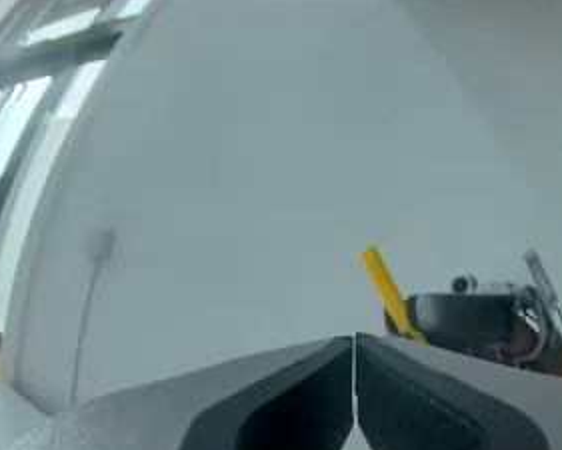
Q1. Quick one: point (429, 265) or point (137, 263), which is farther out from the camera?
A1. Point (137, 263).

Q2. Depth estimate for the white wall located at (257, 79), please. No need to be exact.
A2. 1027 mm.

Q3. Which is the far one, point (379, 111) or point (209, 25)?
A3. Point (209, 25).

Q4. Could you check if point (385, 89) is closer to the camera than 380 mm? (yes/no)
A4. No.

